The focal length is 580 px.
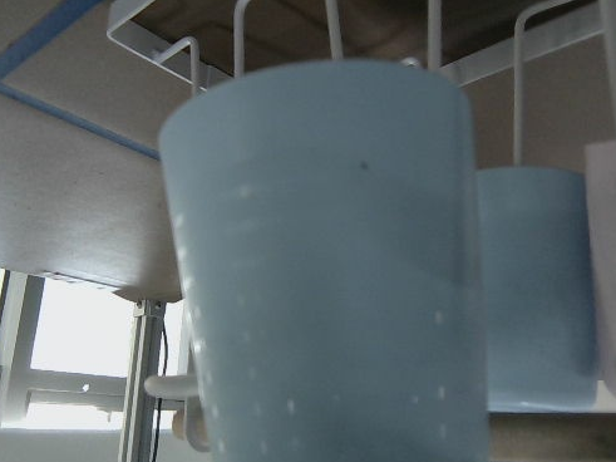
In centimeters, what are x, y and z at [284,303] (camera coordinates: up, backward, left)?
(-1.5, -12.0, 0.5)

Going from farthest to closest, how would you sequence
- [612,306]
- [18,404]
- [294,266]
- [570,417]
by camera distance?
[18,404]
[612,306]
[570,417]
[294,266]

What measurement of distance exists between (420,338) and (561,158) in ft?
0.967

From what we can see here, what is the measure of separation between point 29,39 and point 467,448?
0.258 meters

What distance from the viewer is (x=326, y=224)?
12.1cm

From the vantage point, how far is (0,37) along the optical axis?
269mm

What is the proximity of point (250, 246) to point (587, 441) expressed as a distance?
9.4cm

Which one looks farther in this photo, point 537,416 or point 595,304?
point 595,304

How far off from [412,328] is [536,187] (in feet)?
0.360

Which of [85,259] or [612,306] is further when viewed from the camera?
[85,259]

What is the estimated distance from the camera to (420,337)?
12.1 centimetres

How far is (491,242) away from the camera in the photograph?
20.6 centimetres

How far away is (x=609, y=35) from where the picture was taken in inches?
5.04

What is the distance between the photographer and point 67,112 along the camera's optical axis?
13.09 inches

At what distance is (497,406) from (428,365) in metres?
0.096

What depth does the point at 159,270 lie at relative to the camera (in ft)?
2.201

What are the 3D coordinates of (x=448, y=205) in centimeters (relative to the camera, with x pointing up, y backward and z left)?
(0.6, -13.1, -3.2)

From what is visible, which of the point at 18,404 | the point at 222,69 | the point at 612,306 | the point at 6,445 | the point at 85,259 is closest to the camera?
the point at 612,306

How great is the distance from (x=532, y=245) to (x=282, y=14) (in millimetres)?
141

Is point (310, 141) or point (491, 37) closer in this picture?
point (310, 141)

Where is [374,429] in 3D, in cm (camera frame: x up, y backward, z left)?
(-4.0, -11.6, -1.3)

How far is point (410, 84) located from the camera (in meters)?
0.130

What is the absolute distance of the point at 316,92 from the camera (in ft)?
0.410
